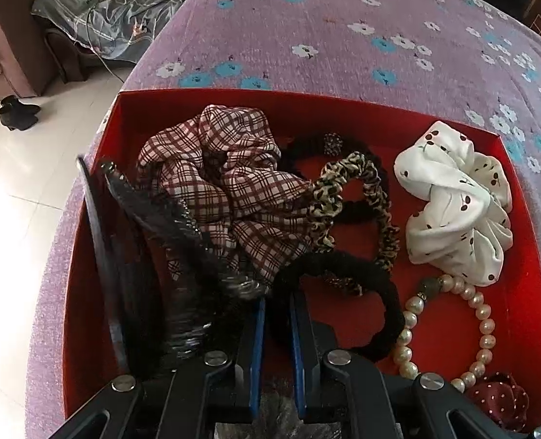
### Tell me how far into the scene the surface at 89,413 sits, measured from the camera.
Around 5.1 centimetres.

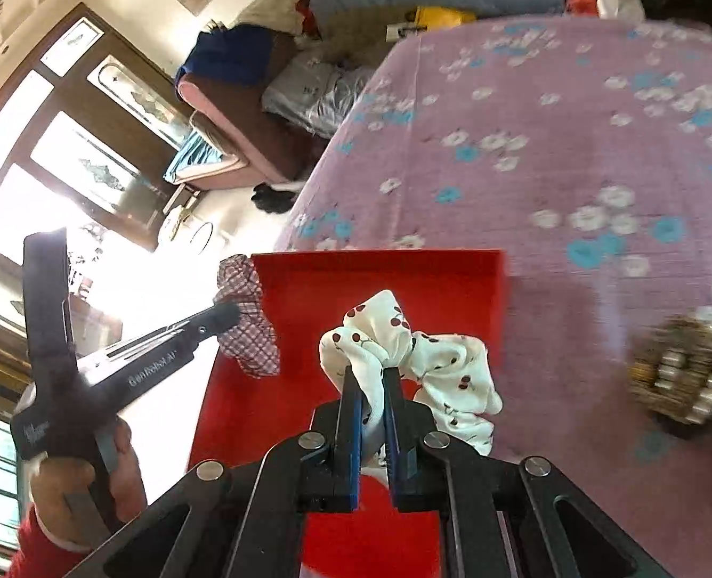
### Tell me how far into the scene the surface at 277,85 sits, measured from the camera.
Around 138.2 centimetres.

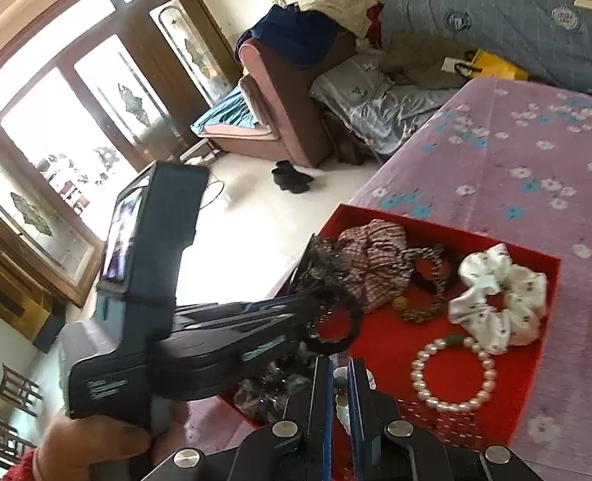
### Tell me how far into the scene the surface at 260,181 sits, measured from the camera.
Around 223.5 centimetres.

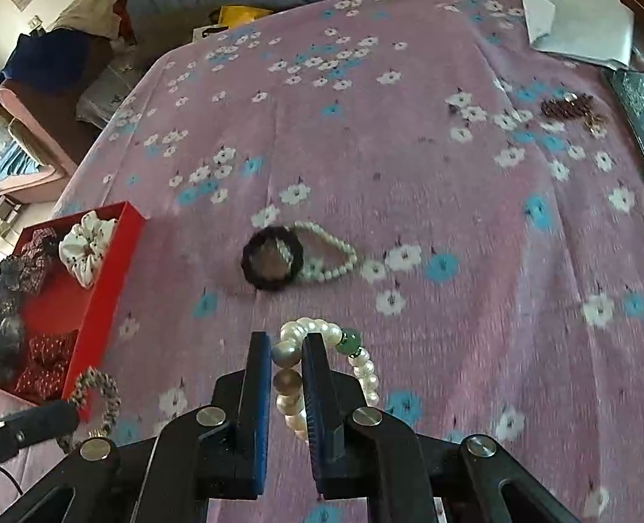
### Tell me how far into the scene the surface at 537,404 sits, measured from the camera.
Around 18.6 centimetres.

